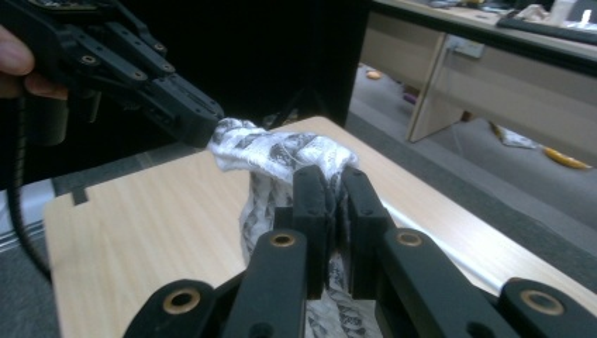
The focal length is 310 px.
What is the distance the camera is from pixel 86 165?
1284 millimetres

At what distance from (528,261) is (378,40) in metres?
1.701

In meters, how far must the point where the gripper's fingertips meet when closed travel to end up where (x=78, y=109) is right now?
0.143

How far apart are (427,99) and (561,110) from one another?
1.922 ft

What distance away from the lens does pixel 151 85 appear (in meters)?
0.163

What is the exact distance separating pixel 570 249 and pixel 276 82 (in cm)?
150.6

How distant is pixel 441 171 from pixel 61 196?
1646 mm

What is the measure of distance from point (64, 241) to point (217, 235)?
8.49 inches

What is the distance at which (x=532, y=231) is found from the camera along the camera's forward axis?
1357 millimetres

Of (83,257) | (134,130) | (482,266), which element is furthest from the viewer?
(134,130)

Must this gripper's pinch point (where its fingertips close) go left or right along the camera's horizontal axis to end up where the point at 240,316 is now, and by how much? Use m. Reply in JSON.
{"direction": "left", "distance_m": 0.018}

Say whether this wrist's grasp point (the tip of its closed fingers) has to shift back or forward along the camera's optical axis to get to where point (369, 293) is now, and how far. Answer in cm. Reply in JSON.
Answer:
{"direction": "back", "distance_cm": 3.2}

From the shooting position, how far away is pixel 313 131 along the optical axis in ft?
2.361

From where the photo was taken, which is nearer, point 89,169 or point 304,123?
point 304,123

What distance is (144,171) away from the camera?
566 mm

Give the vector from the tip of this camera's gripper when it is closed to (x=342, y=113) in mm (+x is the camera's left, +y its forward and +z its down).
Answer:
(-238, 1578, -312)

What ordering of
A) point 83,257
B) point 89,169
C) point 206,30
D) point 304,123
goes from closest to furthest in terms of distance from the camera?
point 83,257
point 304,123
point 206,30
point 89,169

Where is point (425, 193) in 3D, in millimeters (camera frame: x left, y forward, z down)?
(-242, 577, 47)

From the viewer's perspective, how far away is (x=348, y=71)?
153.4 centimetres

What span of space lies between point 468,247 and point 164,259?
46.1cm

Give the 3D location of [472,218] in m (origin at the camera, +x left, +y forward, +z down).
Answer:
(-0.305, 0.533, 0.088)

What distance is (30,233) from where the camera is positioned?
47.40 inches

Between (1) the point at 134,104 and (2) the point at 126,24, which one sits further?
(2) the point at 126,24

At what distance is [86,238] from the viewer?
1.454ft

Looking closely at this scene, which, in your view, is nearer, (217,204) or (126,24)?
(126,24)

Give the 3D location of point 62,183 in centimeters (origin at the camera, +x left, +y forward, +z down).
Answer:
(105.3, 135.8, 6.7)

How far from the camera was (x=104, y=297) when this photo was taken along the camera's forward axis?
0.377 metres
